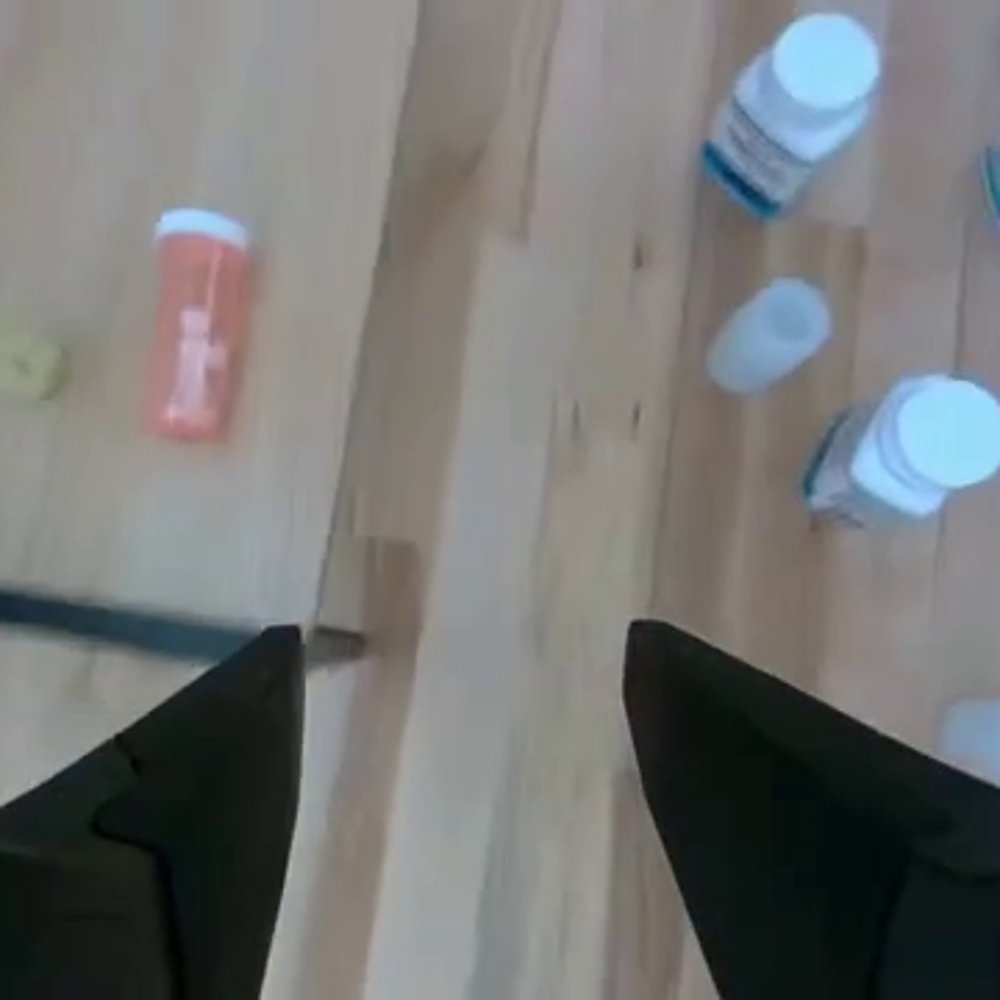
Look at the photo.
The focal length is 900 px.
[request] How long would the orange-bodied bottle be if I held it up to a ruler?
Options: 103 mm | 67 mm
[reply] 67 mm
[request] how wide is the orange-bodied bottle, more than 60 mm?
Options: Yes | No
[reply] No
